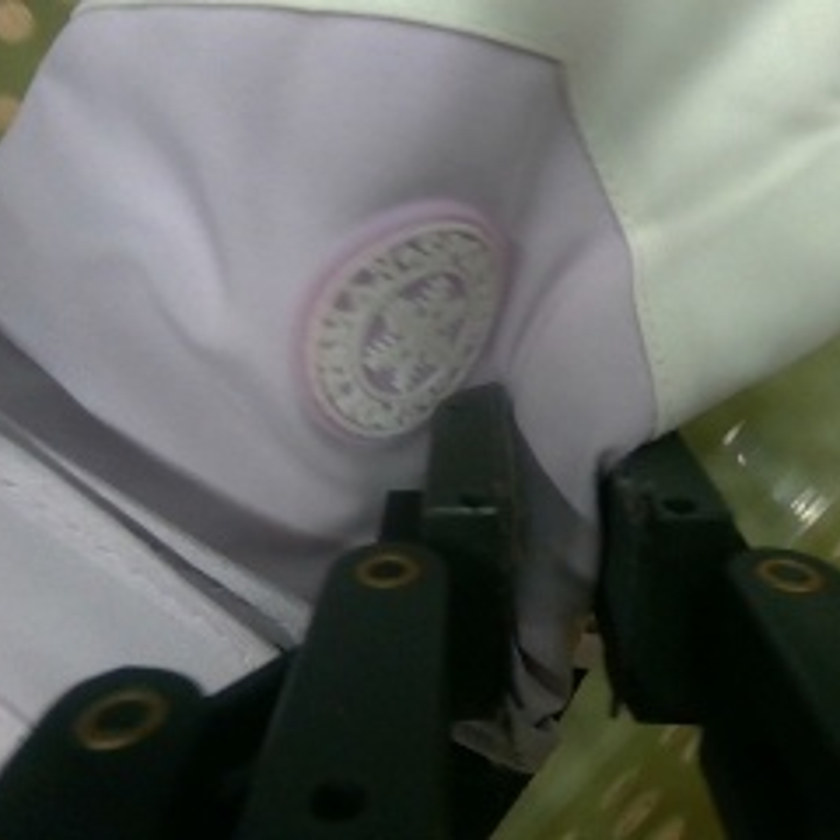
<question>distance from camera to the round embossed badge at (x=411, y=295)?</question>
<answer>95 millimetres.</answer>
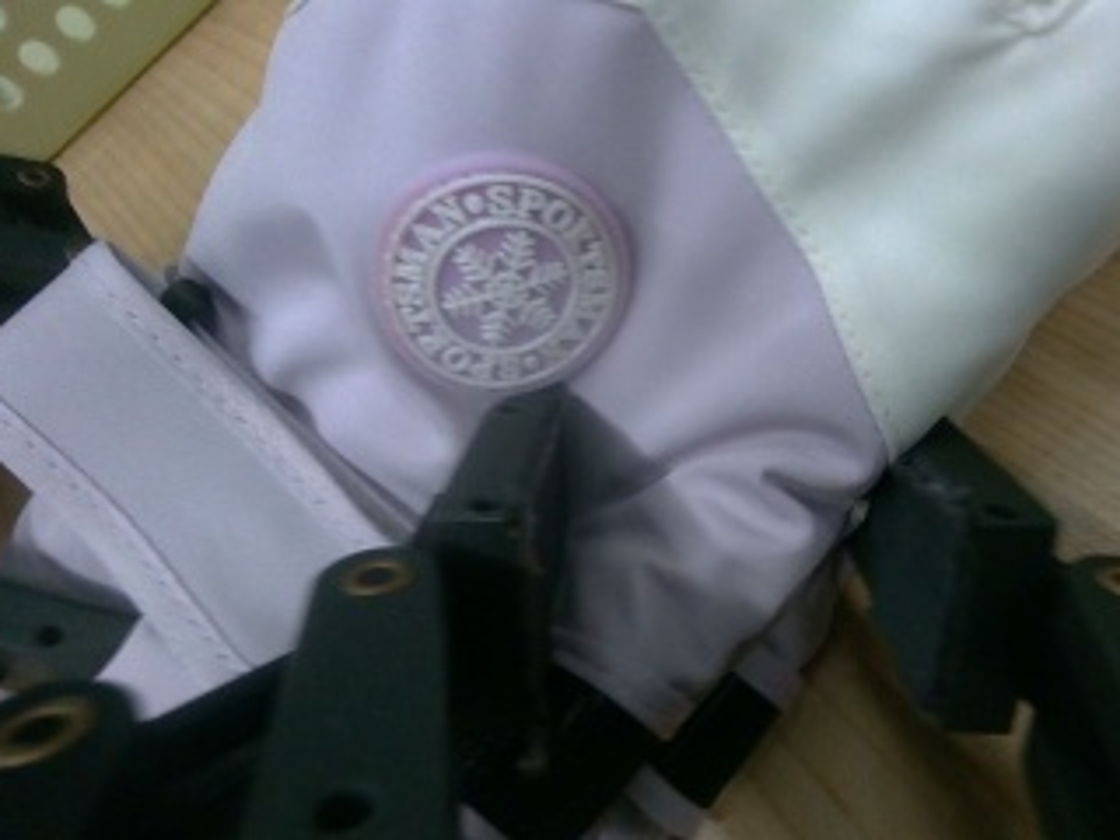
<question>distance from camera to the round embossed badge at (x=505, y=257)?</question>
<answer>92 millimetres.</answer>
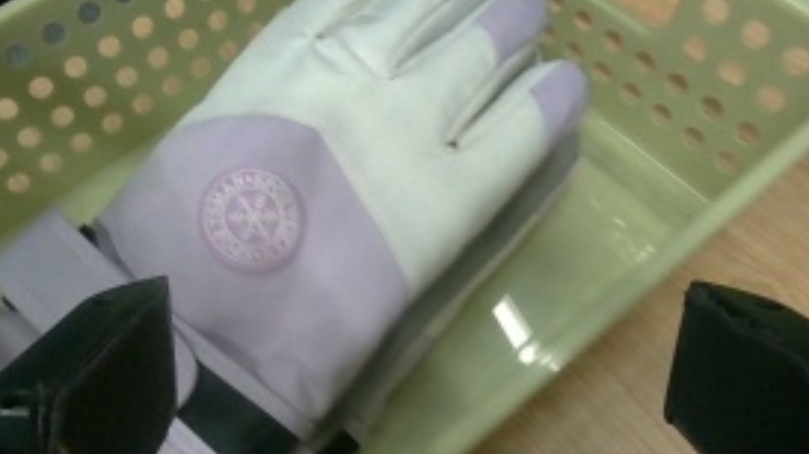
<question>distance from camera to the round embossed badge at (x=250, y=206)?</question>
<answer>183 millimetres.</answer>
